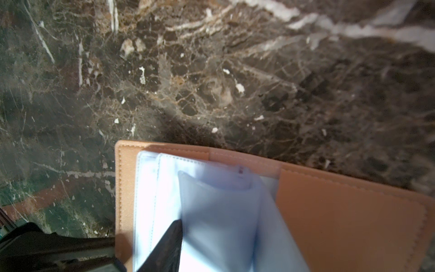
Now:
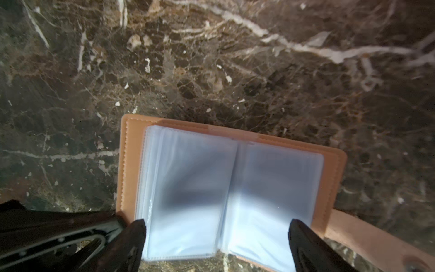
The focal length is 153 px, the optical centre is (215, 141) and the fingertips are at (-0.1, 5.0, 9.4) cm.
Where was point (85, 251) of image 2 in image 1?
out of view
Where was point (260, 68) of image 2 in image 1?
[286, 70]
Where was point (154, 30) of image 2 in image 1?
[146, 31]
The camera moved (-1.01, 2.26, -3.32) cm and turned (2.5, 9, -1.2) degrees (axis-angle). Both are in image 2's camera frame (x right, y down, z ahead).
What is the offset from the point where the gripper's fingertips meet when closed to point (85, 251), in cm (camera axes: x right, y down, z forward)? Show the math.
Same point in image 1: out of view, so can't triangulate
Estimated depth ≈ 11.3 cm
Right of the camera ≈ -9.7 cm
Down from the camera ≈ 7.6 cm
From the fingertips = (right, down, depth) - fingertips = (-9.7, 7.6, 11.3) - (-0.1, 5.0, 9.4) = (-9.6, 2.6, 1.9) cm
Between the fingers? no
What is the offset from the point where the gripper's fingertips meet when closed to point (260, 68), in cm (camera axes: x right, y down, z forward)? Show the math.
Same point in image 1: (286, 70)
Lens distortion: small, but non-square pixels can throw off triangulation
Estimated depth ≈ 11.7 cm
Right of the camera ≈ 3.4 cm
Down from the camera ≈ -5.2 cm
From the fingertips = (right, down, depth) - fingertips = (3.4, -5.2, 11.7) - (-0.1, 5.0, 9.4) = (3.5, -10.2, 2.3) cm
Between the fingers? no
